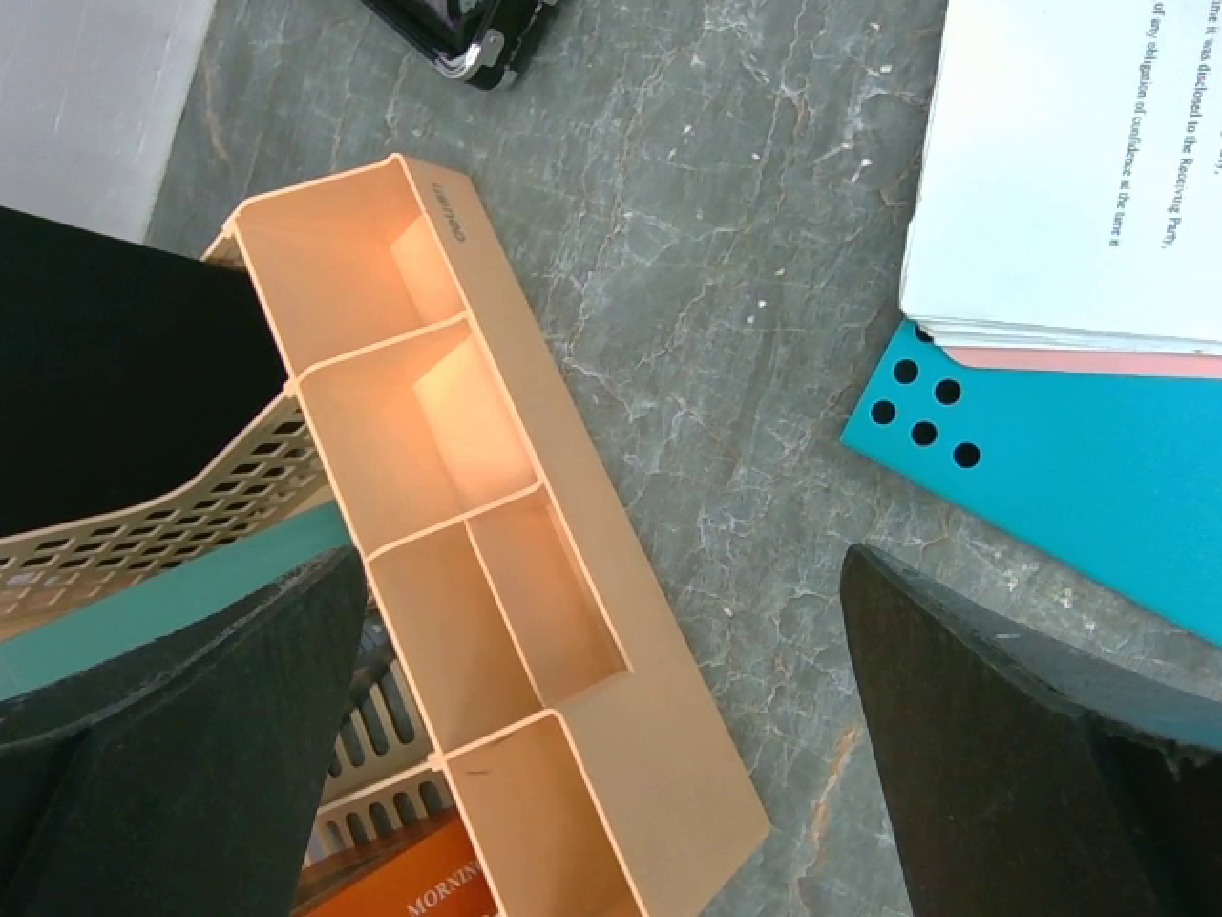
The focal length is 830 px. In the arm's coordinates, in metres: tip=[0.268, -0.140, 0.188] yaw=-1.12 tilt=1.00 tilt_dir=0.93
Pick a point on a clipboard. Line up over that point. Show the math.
Clipboard: pixel (1215, 491)
Where the gripper would land: (895, 493)
Gap right in the picture ~ 0.093 m
Gap up in the picture ~ 0.005 m
Picture right, in the arm's axes = (cos(yaw), sin(yaw)) = (cos(-1.12), sin(-1.12)) = (0.436, -0.900)
Picture up, in the arm's axes = (-sin(yaw), cos(yaw)) = (0.900, 0.436)
Move = gap right * picture right + gap up * picture up = 0.093 * (0.436, -0.900) + 0.005 * (0.900, 0.436) = (0.045, -0.082) m
Goal = tip + move = (0.268, -0.140) + (0.045, -0.082) = (0.313, -0.222) m
Length of the move = sqrt(0.045**2 + (-0.082)**2) = 0.094 m
Already lined up (within 0.02 m)? 0.094 >= 0.02, so no
